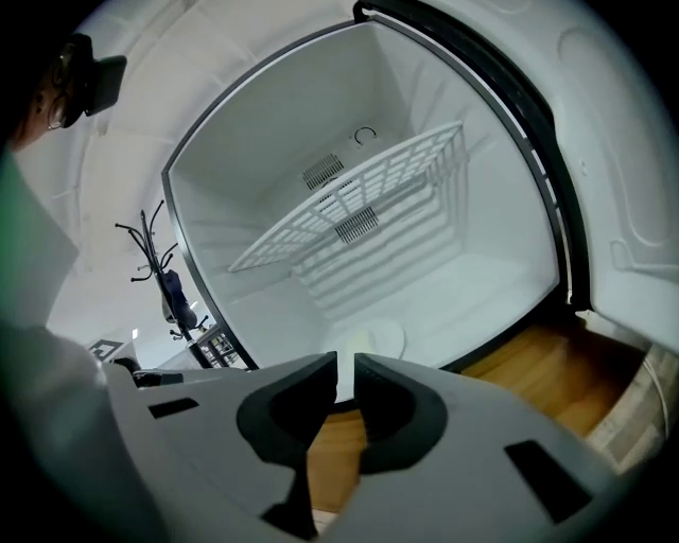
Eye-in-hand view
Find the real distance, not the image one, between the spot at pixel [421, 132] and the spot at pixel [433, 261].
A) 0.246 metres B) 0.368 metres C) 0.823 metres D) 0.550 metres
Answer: A
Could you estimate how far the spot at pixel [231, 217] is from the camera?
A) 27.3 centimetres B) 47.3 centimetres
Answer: A
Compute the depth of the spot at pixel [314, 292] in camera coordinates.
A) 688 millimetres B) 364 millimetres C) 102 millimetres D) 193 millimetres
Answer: B
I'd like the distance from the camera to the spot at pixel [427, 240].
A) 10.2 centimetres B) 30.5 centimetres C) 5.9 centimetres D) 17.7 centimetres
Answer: B
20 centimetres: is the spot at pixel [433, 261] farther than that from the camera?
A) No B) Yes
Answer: B
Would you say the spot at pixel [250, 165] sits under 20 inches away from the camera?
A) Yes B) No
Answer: A
